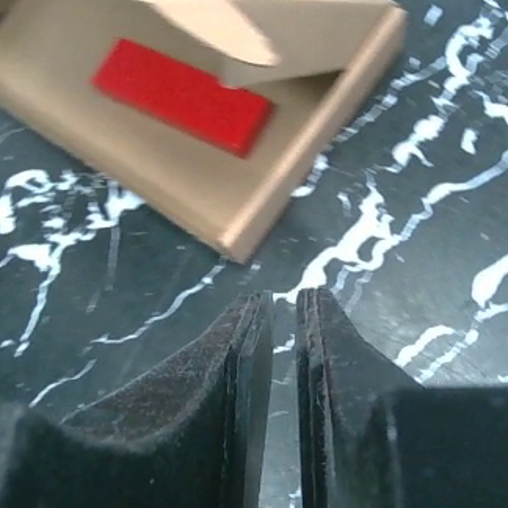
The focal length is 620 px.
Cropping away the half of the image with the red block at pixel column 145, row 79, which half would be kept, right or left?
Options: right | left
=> right
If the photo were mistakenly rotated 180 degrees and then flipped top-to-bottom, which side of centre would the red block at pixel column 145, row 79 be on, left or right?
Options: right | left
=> right
